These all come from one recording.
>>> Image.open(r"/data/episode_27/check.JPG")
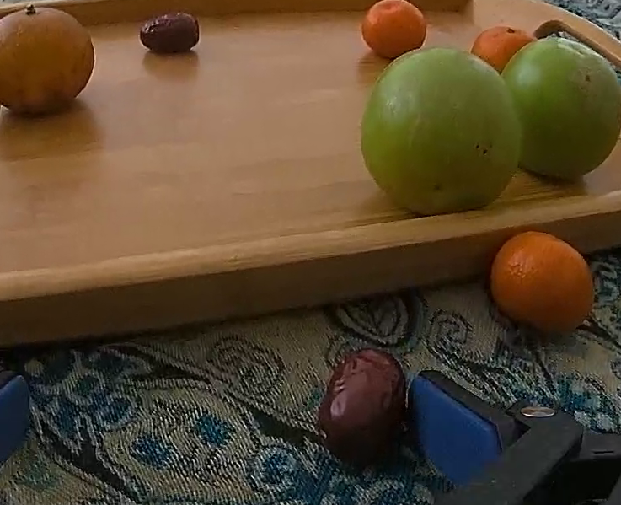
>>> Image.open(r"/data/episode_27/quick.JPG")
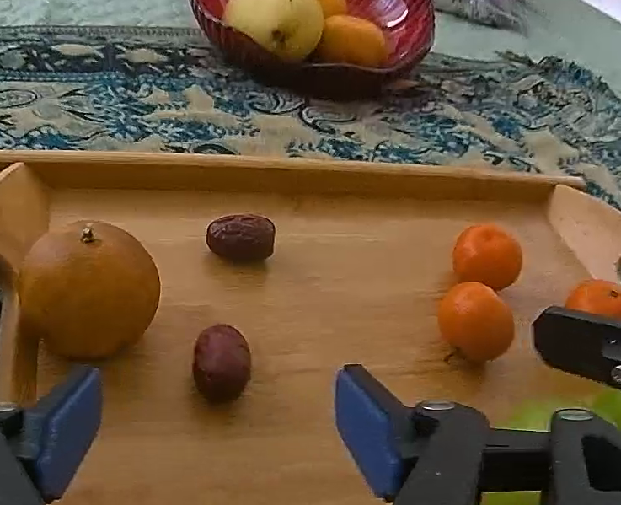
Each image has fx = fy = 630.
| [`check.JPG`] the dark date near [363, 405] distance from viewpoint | 5.7in |
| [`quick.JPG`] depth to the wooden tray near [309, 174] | 13.1in |
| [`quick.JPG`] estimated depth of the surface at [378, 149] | 16.7in |
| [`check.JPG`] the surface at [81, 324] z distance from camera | 6.5in |
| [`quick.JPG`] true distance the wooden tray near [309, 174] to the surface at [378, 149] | 4.2in |
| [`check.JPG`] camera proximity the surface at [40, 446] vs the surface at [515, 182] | the surface at [40, 446] |
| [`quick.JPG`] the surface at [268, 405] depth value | 9.0in |
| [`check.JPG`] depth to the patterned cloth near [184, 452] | 5.8in |
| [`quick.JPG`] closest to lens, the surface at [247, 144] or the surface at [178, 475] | the surface at [178, 475] |
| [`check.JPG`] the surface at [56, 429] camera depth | 5.8in |
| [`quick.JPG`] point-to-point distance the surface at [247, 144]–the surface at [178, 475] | 9.2in |
